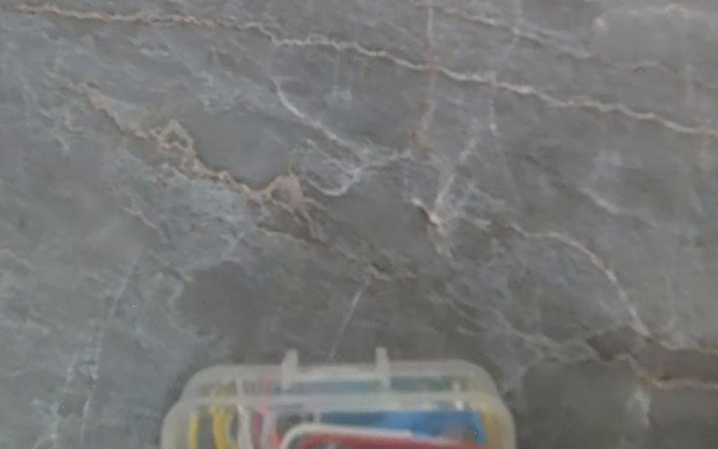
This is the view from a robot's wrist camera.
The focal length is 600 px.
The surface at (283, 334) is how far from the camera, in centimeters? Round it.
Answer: 11 centimeters.
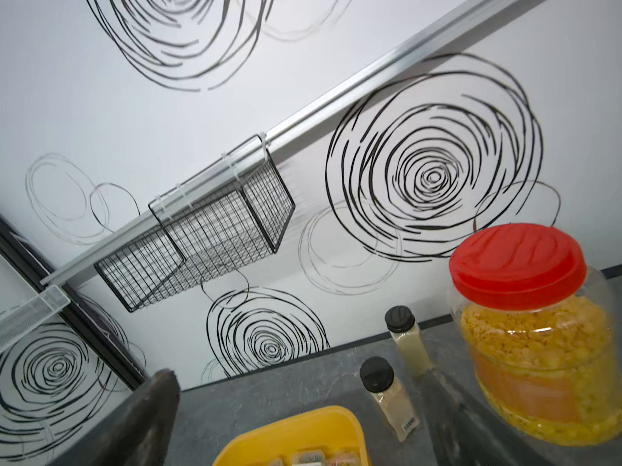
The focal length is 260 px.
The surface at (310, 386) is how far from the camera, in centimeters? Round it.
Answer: 52 centimeters.
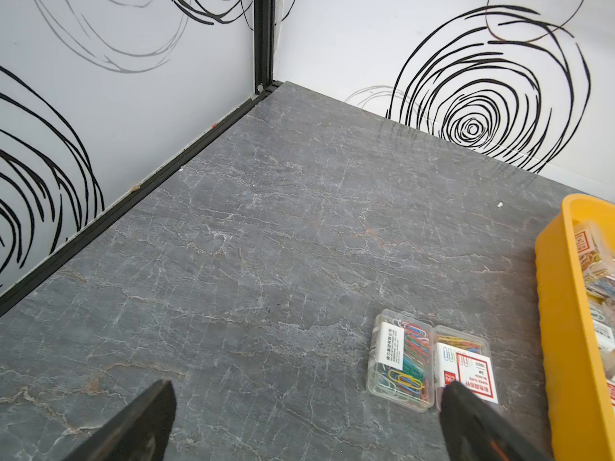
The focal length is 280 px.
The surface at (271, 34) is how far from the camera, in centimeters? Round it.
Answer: 56 centimeters.
